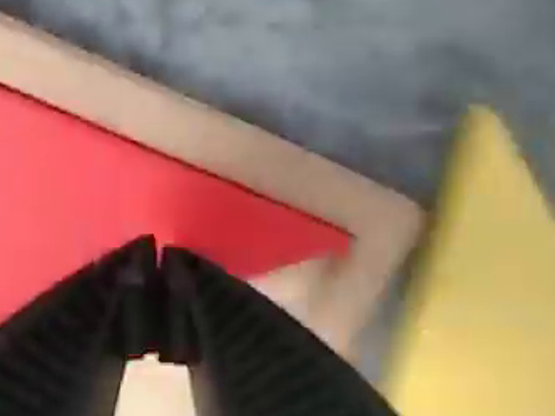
* **camera depth of the spot at column 34, row 132:** 0.13 m
* **camera depth of the spot at column 283, row 69:** 0.14 m
* **camera depth of the red triangle near column 59, row 177:** 0.13 m
* **camera depth of the yellow triangle near column 510, row 316:** 0.15 m
